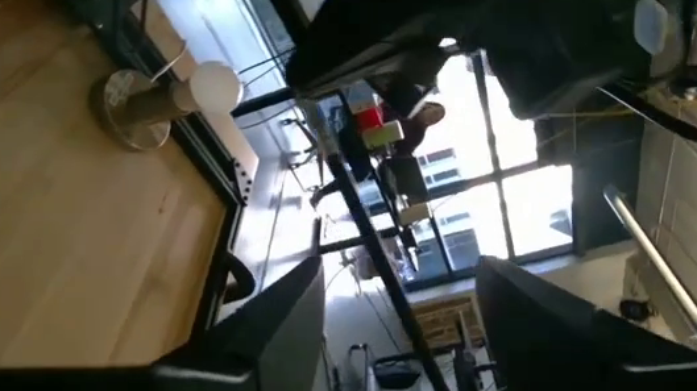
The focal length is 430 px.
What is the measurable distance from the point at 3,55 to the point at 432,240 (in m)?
5.003

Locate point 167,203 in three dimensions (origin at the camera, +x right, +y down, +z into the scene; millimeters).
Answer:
(-230, 10, 557)

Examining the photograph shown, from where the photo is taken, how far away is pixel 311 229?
3.505 m

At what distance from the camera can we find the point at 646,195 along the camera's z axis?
4.089 metres

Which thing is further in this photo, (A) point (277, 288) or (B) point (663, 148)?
(B) point (663, 148)

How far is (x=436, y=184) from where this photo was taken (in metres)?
4.593

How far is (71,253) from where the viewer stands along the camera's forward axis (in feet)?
1.332

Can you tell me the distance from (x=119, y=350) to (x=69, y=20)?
35.6 cm

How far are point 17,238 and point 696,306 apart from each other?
10.353ft

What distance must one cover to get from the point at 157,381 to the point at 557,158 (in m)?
4.689

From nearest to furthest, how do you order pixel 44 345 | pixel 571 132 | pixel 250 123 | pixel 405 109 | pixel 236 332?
pixel 236 332, pixel 405 109, pixel 44 345, pixel 250 123, pixel 571 132

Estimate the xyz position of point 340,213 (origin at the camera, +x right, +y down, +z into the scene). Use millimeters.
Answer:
(-66, 173, 4040)

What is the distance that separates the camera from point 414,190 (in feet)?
9.832

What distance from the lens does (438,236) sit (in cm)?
512.2

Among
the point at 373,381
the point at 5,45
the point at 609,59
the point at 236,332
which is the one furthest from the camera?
the point at 373,381

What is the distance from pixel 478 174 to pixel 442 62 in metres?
4.457

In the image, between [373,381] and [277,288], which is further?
[373,381]

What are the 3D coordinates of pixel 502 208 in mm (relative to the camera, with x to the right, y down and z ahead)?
(1741, 148, 4737)

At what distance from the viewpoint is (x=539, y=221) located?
15.713 ft

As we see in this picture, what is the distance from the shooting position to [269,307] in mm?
75

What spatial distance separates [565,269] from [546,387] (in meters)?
5.513

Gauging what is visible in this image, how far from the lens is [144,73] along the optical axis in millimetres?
552
